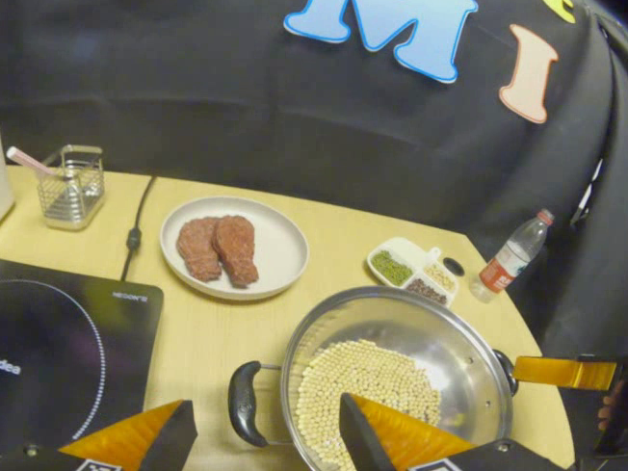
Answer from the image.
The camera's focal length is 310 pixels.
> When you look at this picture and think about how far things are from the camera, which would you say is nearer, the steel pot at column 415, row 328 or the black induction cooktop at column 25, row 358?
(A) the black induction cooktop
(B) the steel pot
A
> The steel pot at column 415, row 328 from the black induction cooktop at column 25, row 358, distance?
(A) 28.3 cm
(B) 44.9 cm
B
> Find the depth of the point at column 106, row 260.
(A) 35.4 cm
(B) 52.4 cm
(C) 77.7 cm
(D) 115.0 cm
A
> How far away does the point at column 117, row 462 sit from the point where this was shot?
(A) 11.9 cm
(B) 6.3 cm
B
